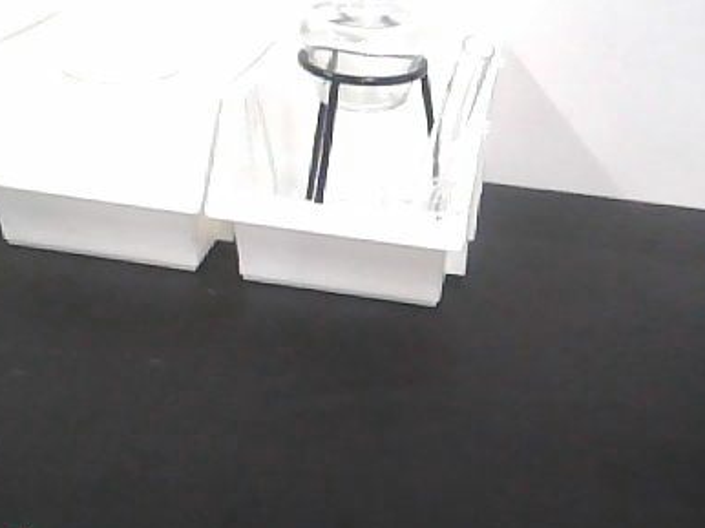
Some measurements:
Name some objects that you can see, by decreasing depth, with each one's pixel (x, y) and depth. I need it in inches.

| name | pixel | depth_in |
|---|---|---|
| black metal tripod stand | [415, 68] | 21.8 |
| white plastic bin | [375, 234] | 20.6 |

